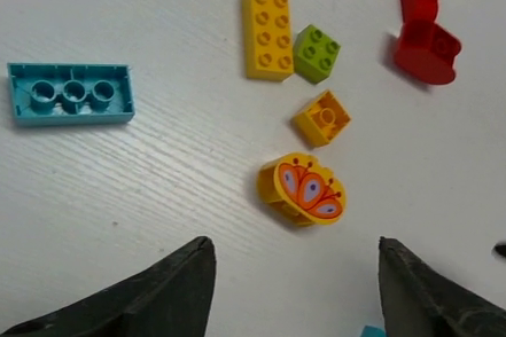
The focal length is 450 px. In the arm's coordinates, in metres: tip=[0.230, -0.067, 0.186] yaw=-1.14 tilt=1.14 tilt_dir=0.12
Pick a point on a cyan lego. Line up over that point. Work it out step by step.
Cyan lego: pixel (51, 94)
Going straight down, the gripper lands at: (158, 257)
Offset right in the image ~ -0.072 m
Offset up in the image ~ 0.093 m
Image right, in the arm's axes = (cos(yaw), sin(yaw)) = (cos(-1.14), sin(-1.14)) = (0.418, -0.909)
Image up, in the arm's axes = (-sin(yaw), cos(yaw)) = (0.909, 0.418)
Move = offset right * image right + offset up * image up = -0.072 * (0.418, -0.909) + 0.093 * (0.909, 0.418) = (0.054, 0.104) m
Target = tip + move = (0.230, -0.067) + (0.054, 0.104) = (0.284, 0.037) m
Length of the move = sqrt(0.054**2 + 0.104**2) = 0.117 m
Lined up before the move (within 0.02 m)? 0.117 >= 0.02, so no
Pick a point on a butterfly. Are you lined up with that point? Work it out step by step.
Butterfly: pixel (303, 186)
Going straight down, the gripper lands at: (158, 257)
Offset right in the image ~ 0.089 m
Offset up in the image ~ 0.052 m
Image right, in the arm's axes = (cos(yaw), sin(yaw)) = (cos(-1.14), sin(-1.14)) = (0.418, -0.909)
Image up, in the arm's axes = (-sin(yaw), cos(yaw)) = (0.909, 0.418)
Move = offset right * image right + offset up * image up = 0.089 * (0.418, -0.909) + 0.052 * (0.909, 0.418) = (0.084, -0.059) m
Target = tip + move = (0.230, -0.067) + (0.084, -0.059) = (0.314, -0.126) m
Length of the move = sqrt(0.084**2 + (-0.059)**2) = 0.103 m
Lined up (within 0.02 m)? 0.103 >= 0.02, so no
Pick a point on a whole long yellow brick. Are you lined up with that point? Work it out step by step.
Whole long yellow brick: pixel (265, 8)
Going straight down, the gripper lands at: (158, 257)
Offset right in the image ~ 0.060 m
Offset up in the image ~ 0.185 m
Image right, in the arm's axes = (cos(yaw), sin(yaw)) = (cos(-1.14), sin(-1.14)) = (0.418, -0.909)
Image up, in the arm's axes = (-sin(yaw), cos(yaw)) = (0.909, 0.418)
Move = offset right * image right + offset up * image up = 0.060 * (0.418, -0.909) + 0.185 * (0.909, 0.418) = (0.193, 0.023) m
Target = tip + move = (0.230, -0.067) + (0.193, 0.023) = (0.423, -0.044) m
Length of the move = sqrt(0.193**2 + 0.023**2) = 0.194 m
Lined up (within 0.02 m)? 0.194 >= 0.02, so no
